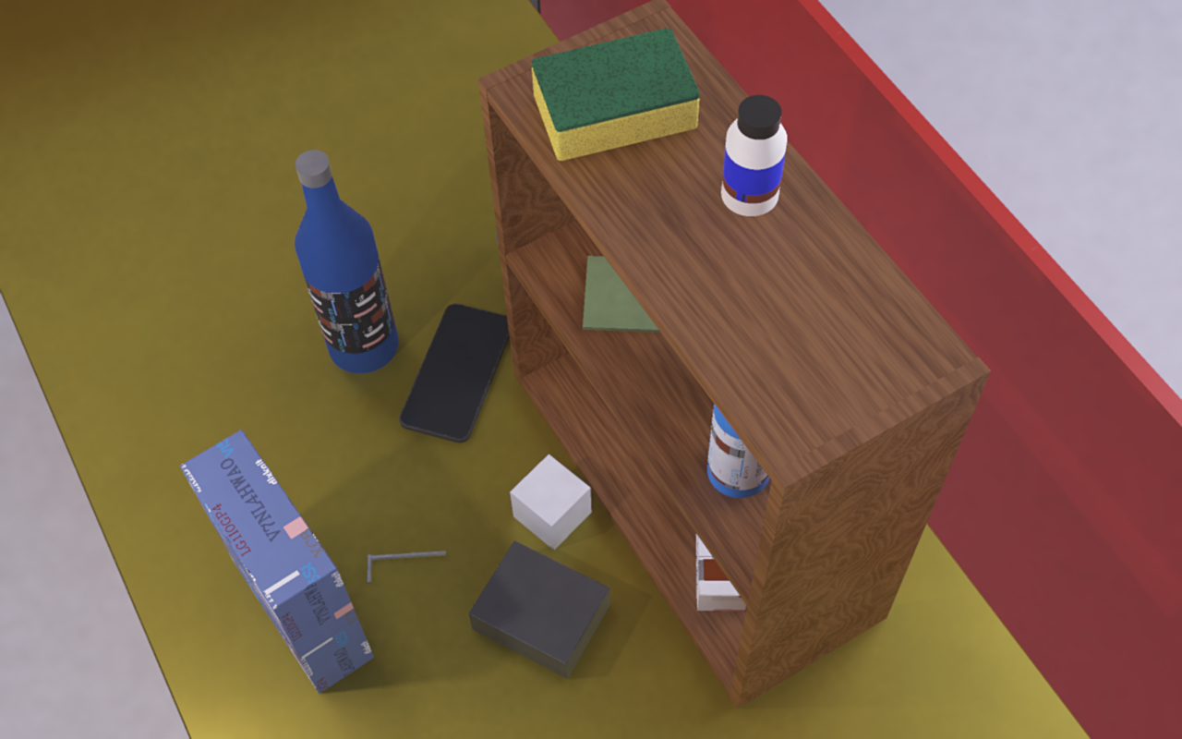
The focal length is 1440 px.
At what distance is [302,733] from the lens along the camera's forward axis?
132.6 cm

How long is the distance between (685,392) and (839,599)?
220 millimetres

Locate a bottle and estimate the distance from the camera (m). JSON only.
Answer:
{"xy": [343, 272], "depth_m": 1.373}

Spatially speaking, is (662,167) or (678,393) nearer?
(662,167)

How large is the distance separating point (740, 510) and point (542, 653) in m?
0.26

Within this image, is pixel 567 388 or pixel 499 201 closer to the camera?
pixel 499 201

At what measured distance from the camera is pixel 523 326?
142.9 centimetres

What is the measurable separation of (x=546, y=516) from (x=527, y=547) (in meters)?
0.03

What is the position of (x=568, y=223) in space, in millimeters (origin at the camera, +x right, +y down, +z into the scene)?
(-21, -135, 1333)

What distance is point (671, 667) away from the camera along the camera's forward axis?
135.2 centimetres

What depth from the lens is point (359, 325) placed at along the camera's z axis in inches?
57.17

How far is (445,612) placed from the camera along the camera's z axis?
1.39 meters

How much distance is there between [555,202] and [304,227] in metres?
0.24

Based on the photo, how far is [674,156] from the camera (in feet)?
3.58

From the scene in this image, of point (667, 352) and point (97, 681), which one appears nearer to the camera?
point (667, 352)

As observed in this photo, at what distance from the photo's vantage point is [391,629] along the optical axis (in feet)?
4.52

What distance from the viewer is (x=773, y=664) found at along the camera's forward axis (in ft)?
4.19

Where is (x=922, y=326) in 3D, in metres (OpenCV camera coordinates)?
(0.232, -0.030, 1.008)
